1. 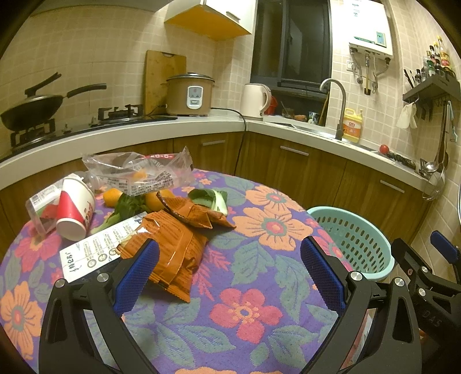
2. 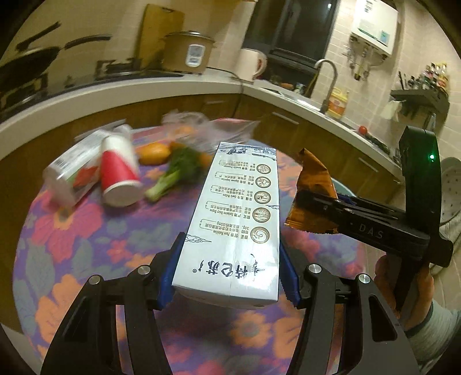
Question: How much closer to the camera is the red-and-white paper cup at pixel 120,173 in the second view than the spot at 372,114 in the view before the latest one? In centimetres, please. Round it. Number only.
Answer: 68

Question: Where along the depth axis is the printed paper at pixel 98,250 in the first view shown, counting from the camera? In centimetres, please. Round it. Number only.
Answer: 14

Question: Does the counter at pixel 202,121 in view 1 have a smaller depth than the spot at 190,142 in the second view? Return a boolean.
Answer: false

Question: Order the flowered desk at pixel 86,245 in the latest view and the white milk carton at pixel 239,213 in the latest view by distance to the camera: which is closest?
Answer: white milk carton

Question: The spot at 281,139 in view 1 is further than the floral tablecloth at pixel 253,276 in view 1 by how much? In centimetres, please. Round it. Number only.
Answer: 60

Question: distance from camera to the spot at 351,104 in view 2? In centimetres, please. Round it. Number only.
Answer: 100

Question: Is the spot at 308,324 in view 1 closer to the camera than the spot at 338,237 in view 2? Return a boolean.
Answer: true

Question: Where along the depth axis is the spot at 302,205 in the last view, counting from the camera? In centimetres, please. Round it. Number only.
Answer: 18

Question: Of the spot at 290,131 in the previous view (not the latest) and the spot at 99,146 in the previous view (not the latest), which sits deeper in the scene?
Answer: spot at 290,131 in the previous view (not the latest)

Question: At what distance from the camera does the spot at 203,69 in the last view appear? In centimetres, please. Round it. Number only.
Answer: 78

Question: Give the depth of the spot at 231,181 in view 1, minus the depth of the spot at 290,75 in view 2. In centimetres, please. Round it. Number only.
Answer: -77

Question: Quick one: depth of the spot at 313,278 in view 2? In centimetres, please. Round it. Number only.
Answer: 7

